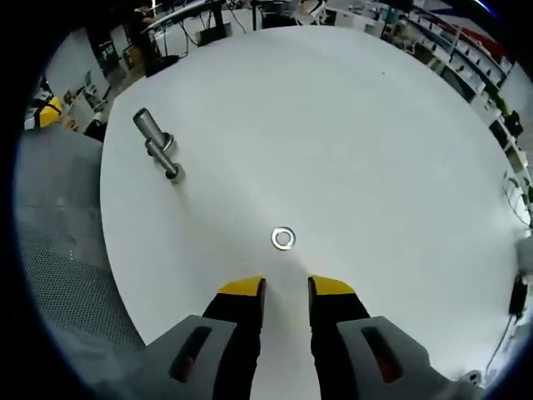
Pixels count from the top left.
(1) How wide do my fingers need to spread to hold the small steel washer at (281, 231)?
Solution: 0.020 m
